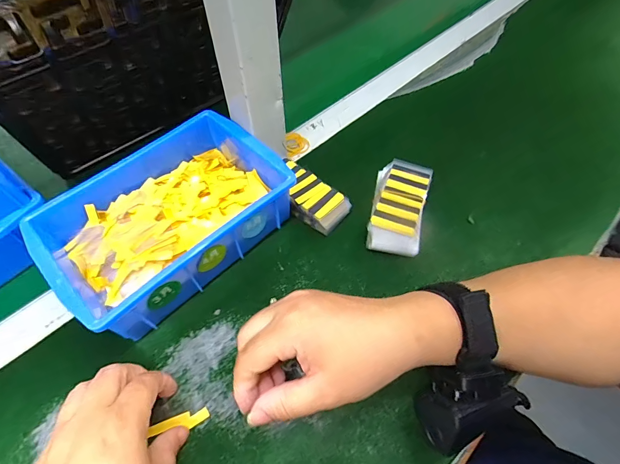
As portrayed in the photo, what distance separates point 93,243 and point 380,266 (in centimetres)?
26.0

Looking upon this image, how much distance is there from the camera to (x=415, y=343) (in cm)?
20.1

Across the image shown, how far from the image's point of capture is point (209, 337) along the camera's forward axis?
291 mm

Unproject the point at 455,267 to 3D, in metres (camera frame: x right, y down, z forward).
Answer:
(0.135, 0.033, 0.322)

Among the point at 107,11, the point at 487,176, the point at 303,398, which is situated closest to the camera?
the point at 303,398

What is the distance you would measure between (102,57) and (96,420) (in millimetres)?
268

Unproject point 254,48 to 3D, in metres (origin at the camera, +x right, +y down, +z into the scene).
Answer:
(-0.044, -0.144, 0.272)

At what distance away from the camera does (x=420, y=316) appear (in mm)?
211

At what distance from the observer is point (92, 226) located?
1.038 feet

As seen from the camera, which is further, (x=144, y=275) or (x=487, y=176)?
(x=487, y=176)

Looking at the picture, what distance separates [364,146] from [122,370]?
33.5cm

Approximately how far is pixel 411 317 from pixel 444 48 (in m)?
0.485

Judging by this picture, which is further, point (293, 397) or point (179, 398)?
point (179, 398)

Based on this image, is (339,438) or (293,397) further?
(339,438)

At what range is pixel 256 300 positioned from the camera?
0.309 metres

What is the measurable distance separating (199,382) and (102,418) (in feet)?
0.273

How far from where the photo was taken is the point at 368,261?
0.326m

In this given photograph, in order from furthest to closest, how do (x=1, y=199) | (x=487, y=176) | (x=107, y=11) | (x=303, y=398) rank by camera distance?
(x=487, y=176) → (x=1, y=199) → (x=107, y=11) → (x=303, y=398)

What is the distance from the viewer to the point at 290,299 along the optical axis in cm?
21.5

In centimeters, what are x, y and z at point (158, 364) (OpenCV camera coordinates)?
(-12.2, 10.7, 27.8)

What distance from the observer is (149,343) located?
28.8 centimetres

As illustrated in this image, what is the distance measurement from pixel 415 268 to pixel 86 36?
32.5 cm

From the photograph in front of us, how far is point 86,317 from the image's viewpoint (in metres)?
0.238
